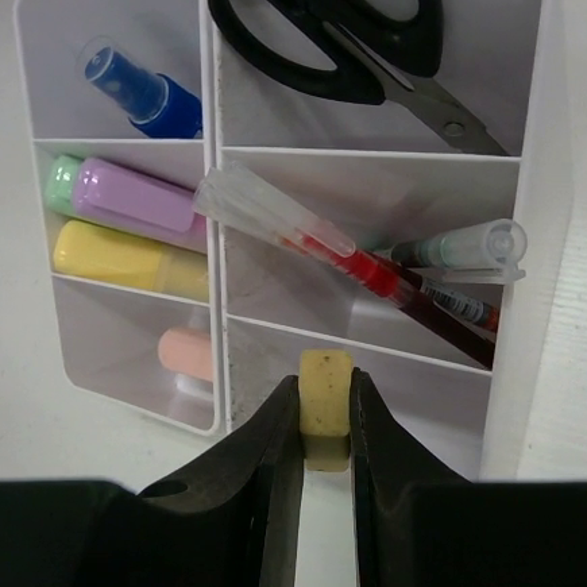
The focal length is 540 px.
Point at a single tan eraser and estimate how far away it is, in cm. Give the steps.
Position in the image: (323, 374)
Edges: (325, 350), (325, 471)
Apparent size = 471 − 350 = 121 px
Physical size ≈ 3.0 cm
Distance from the camera = focal length × physical size ÷ apparent size = 540 × 3.0 ÷ 121 = 13.4 cm
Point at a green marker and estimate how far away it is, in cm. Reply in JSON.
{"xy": [60, 181], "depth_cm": 21.1}
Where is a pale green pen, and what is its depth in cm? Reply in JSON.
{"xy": [454, 244], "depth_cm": 14.5}
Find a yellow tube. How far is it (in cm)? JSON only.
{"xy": [130, 255], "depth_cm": 22.5}
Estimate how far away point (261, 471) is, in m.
0.08
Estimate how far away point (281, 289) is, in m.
0.20
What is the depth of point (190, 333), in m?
0.25
